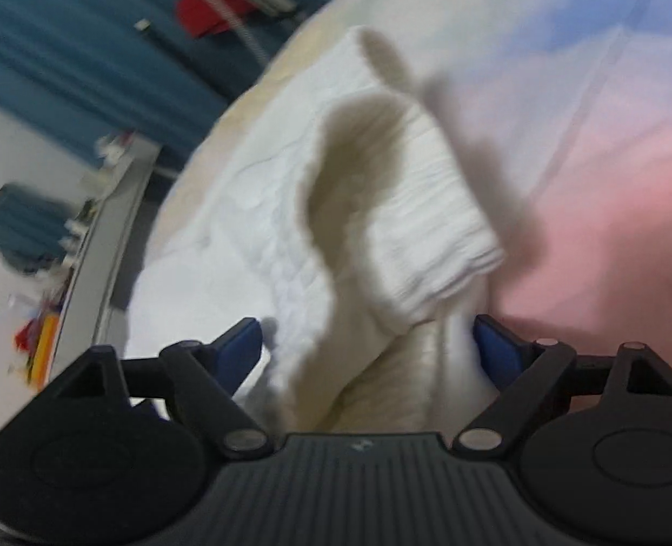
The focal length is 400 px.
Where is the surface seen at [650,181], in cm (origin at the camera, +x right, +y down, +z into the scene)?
(13.3, -3.6, 12.8)

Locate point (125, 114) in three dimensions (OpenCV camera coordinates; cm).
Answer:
(-107.1, -75.8, 170.0)

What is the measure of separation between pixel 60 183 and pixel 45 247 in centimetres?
42.6

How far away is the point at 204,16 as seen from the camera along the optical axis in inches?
46.66

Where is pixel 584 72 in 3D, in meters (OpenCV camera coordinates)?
(0.131, -0.104, 0.162)

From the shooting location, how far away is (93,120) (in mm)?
1709

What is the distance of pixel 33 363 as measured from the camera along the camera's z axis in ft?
3.728

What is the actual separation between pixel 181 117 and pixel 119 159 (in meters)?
0.371

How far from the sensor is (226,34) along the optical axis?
53.16 inches

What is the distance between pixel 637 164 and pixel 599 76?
5.8 cm

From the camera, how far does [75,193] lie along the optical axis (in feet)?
6.090

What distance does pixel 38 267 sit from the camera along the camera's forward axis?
154.9 centimetres

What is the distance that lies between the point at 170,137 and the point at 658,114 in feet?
6.811

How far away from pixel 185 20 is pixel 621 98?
59.91 inches

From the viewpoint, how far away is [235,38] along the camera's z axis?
1366 millimetres

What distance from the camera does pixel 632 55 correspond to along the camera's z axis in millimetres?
142

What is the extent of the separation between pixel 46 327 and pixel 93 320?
0.222 m

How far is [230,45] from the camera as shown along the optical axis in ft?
4.578
